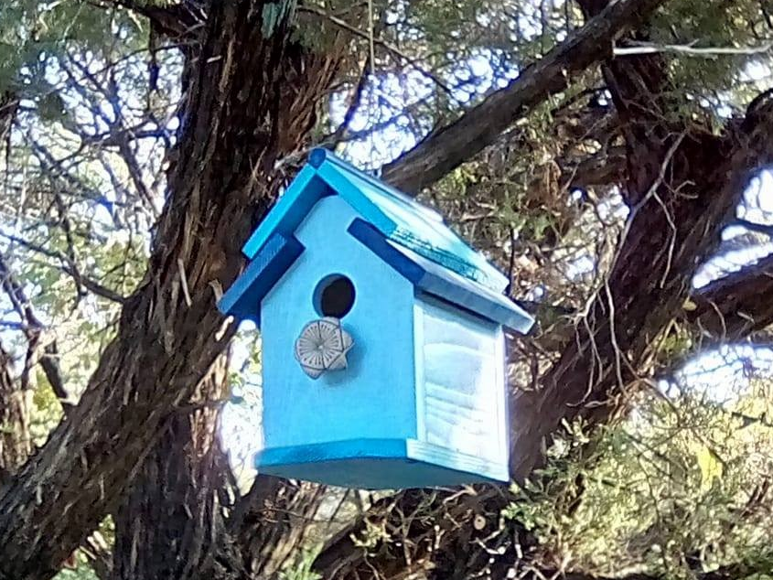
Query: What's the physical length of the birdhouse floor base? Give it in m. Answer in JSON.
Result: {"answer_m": 0.20}
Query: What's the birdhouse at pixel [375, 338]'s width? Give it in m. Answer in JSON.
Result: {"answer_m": 0.22}
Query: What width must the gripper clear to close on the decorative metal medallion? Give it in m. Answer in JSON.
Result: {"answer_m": 0.05}
